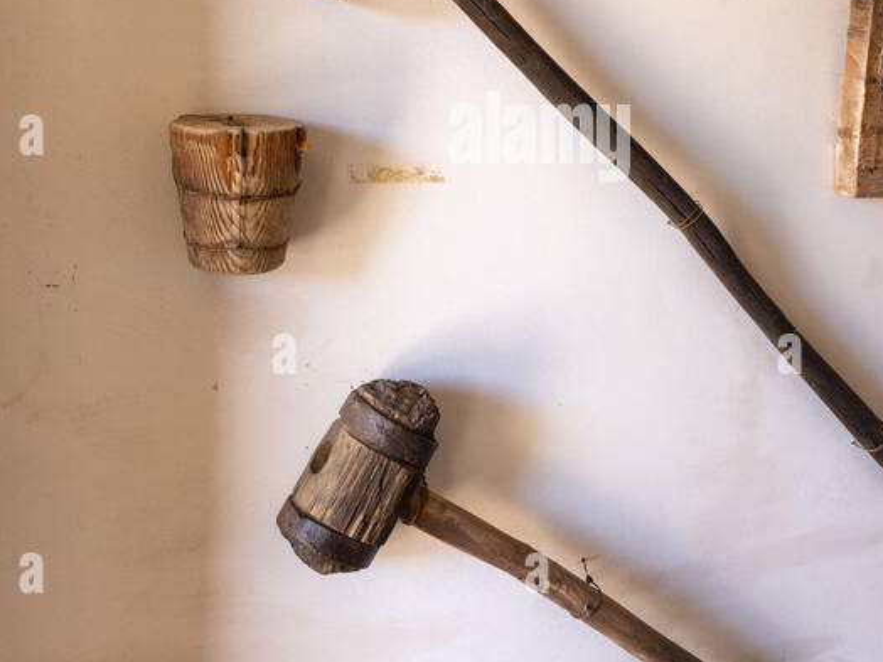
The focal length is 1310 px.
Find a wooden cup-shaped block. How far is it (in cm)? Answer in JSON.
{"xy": [236, 189], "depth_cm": 122.5}
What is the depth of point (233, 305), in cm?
135.1
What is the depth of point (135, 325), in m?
1.31
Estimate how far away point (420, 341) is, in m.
1.44
